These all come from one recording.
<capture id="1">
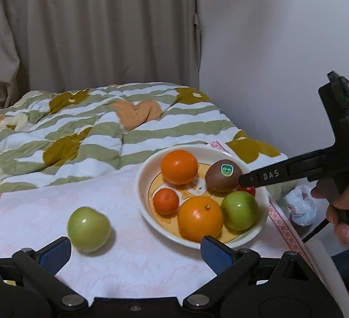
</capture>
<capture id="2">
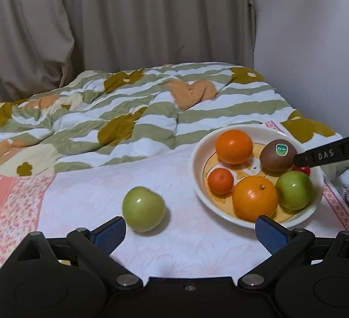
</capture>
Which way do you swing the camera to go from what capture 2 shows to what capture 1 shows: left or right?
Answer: Right
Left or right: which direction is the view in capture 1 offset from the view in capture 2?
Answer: Right
